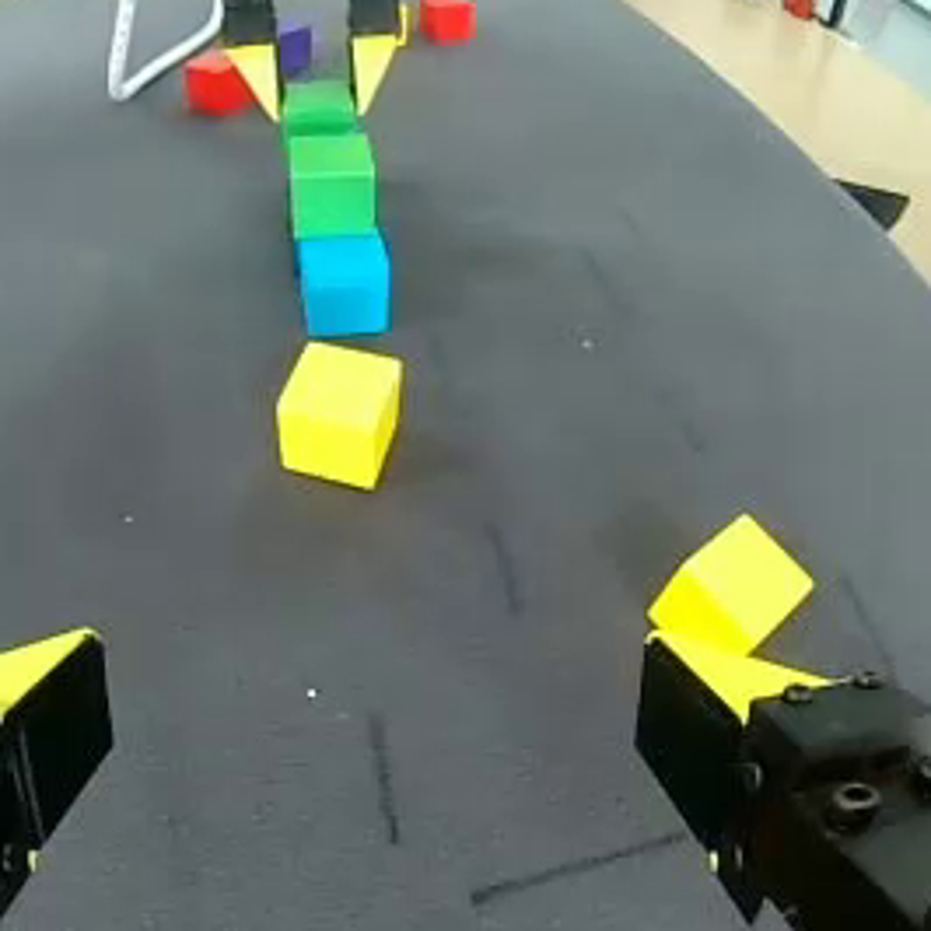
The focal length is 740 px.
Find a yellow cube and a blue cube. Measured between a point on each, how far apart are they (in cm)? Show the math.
Yellow cube: at (334, 407), depth ≈ 21.4 cm
Blue cube: at (344, 267), depth ≈ 26.3 cm
Difference across the image ≈ 4.9 cm
Depth difference = 26.3 - 21.4 = 4.9 cm
Total distance = √(difference across the image² + depth difference²) = √(4.9² + 4.9²) = 6.9 cm
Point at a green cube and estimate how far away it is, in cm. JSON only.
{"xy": [334, 180], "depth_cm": 25.5}
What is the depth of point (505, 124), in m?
0.42
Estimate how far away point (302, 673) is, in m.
0.19
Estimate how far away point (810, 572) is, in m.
0.21
